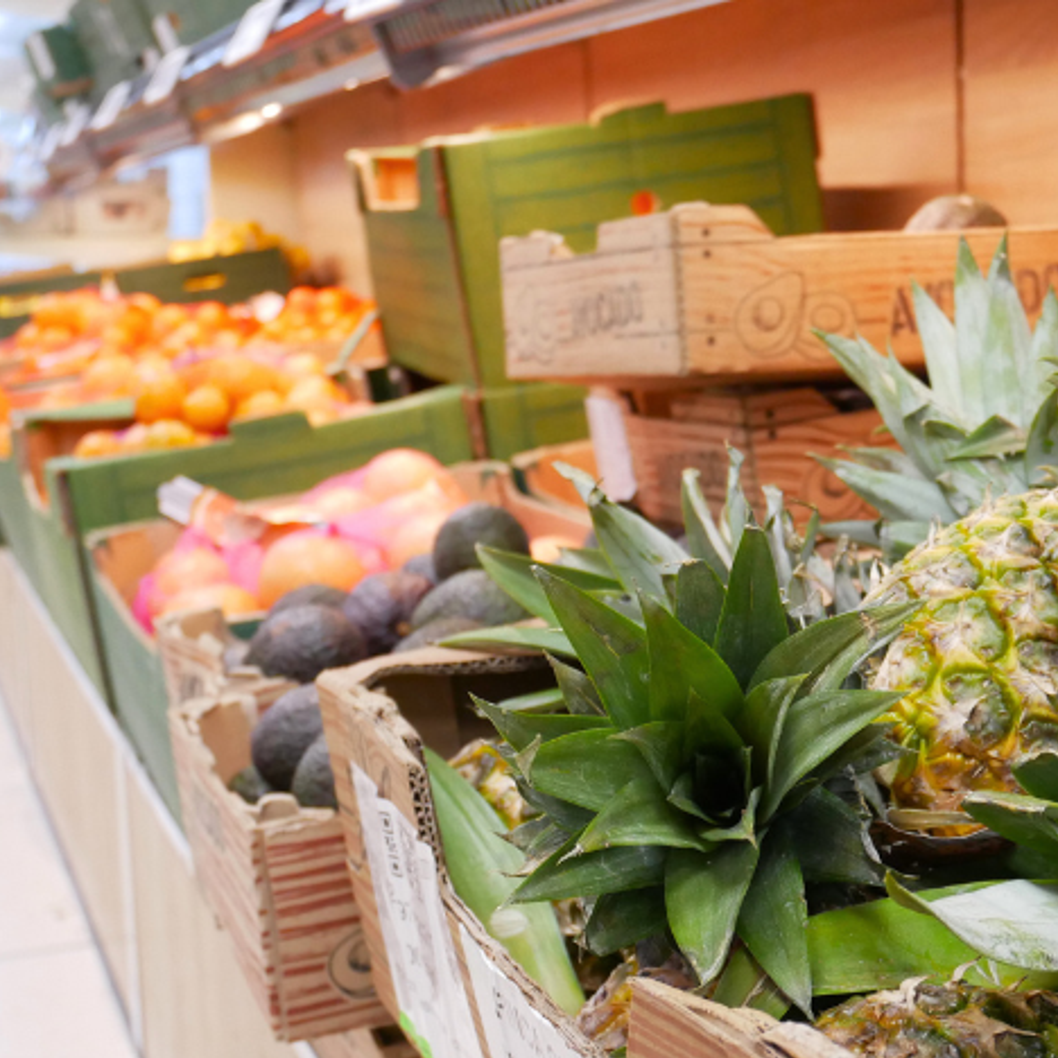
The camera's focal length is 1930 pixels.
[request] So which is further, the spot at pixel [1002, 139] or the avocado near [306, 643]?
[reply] The spot at pixel [1002, 139].
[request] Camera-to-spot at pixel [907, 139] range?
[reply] I'd say 1.5 meters.
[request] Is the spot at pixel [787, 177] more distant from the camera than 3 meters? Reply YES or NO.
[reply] NO
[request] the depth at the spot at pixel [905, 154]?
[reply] I'd estimate 1.5 meters.
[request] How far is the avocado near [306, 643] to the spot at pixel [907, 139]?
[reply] Somewhere around 0.6 meters.
